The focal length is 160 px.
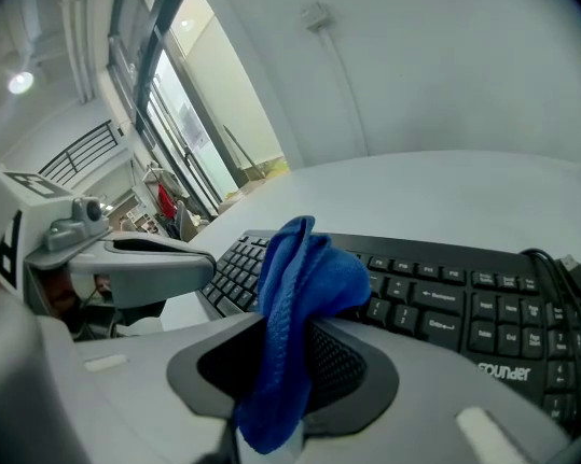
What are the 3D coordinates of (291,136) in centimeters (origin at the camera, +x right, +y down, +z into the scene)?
(0.6, -41.8, 64.9)

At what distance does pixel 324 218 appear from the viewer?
0.828 feet

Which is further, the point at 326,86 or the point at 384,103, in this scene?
the point at 326,86

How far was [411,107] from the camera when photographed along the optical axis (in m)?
0.35

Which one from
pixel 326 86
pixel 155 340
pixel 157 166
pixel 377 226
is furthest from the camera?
pixel 157 166

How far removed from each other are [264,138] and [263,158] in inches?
7.39

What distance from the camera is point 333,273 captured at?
0.11 m

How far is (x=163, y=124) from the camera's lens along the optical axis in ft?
5.19

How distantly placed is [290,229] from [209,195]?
242.5 cm

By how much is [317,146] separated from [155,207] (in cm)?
311.7

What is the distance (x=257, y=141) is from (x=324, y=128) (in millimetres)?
787

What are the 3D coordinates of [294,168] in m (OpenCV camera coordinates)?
(0.021, -0.307, 0.754)

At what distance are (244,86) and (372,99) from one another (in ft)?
3.11

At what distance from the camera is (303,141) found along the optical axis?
65.1 centimetres

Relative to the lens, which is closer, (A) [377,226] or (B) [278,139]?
(A) [377,226]

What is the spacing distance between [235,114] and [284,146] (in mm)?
780

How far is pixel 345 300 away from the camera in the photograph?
10.6 centimetres

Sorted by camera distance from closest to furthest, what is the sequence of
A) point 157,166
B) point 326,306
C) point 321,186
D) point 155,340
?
point 155,340
point 326,306
point 321,186
point 157,166

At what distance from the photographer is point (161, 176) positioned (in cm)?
223.6

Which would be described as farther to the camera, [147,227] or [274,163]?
[147,227]

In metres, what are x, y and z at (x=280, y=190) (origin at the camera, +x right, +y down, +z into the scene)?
(-0.029, -0.125, 0.472)

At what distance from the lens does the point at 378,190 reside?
25.7 cm

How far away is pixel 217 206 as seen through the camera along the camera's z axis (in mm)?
2260
